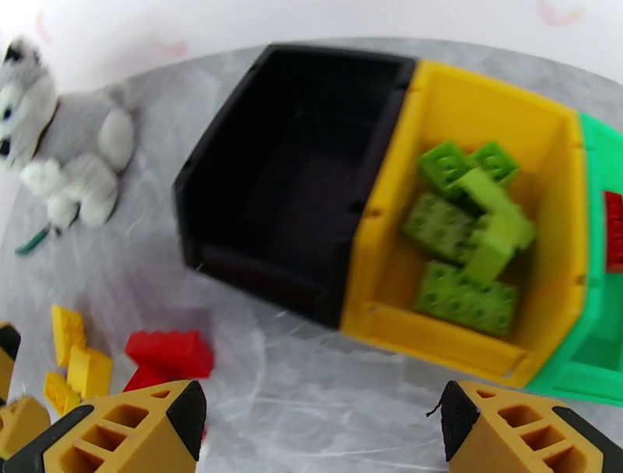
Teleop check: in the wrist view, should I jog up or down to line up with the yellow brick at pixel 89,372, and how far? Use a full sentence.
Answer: In the end effector frame, the vertical misalignment between the approach axis and the yellow brick at pixel 89,372 is 111 millimetres down.
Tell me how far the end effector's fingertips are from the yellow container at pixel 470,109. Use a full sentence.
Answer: The distance separating the yellow container at pixel 470,109 from the fingertips is 205 millimetres.
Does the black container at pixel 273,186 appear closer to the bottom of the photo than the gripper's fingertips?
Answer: No.
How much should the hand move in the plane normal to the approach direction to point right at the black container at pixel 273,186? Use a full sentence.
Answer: Relative to where the gripper currently aims, the black container at pixel 273,186 lies 39 millimetres to the left and 2 millimetres up.
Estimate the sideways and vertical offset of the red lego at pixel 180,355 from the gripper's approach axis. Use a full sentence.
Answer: To center the red lego at pixel 180,355 on the tool axis, the gripper moves 94 millimetres to the left and 73 millimetres down.
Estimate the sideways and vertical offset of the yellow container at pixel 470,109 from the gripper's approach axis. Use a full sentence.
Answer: Aligning the claw with the yellow container at pixel 470,109 in the tool frame takes 104 millimetres to the right and 74 millimetres up.
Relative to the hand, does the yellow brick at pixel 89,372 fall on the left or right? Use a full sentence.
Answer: From the hand's current position, the yellow brick at pixel 89,372 is to the left.
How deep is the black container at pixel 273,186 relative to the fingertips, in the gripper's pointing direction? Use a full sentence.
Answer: To be level with the black container at pixel 273,186, the gripper must still advance 196 millimetres.
